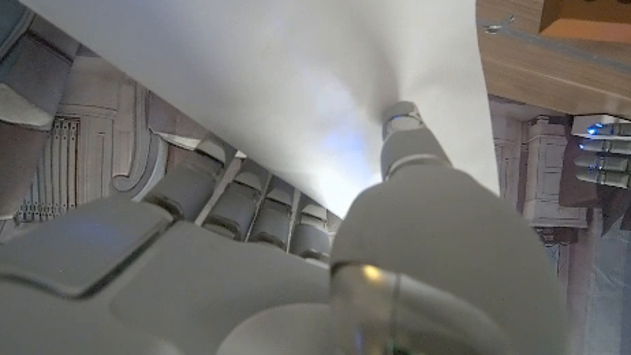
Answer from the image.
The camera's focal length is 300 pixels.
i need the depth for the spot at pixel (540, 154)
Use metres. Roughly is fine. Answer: 0.76m
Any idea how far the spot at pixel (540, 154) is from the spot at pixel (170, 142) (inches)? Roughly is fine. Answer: 34in
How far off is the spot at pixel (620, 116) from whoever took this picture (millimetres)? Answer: 703mm
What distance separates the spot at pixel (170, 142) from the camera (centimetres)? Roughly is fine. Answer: 62cm
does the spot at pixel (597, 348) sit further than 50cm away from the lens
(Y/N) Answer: Y
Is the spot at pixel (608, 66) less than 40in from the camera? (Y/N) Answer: Y
